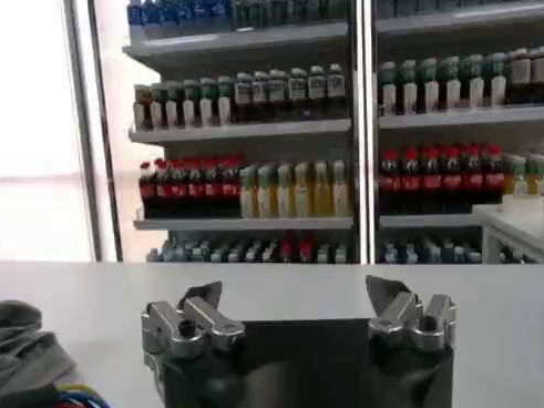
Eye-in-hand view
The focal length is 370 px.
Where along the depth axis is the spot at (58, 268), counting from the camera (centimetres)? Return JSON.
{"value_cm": 71.2}

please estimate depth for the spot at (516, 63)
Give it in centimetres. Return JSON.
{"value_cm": 121.3}

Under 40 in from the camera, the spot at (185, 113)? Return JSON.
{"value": false}

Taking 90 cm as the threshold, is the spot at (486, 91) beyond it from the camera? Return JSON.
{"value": true}

